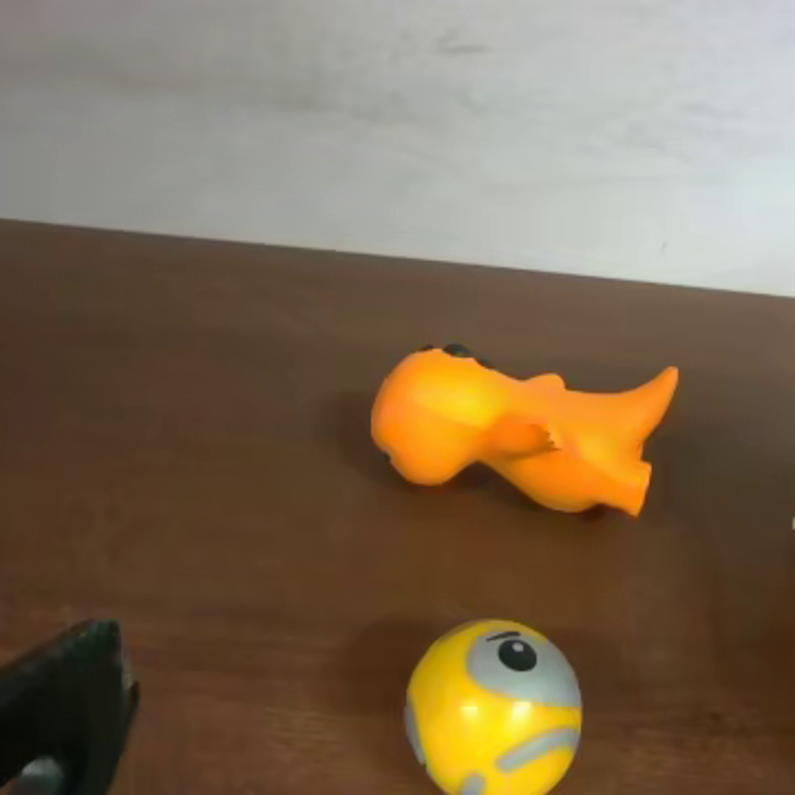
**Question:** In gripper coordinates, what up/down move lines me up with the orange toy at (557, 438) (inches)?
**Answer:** 3.3 down

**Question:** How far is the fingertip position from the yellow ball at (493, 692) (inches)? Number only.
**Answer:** 5.3

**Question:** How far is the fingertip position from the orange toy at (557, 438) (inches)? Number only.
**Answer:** 9.0

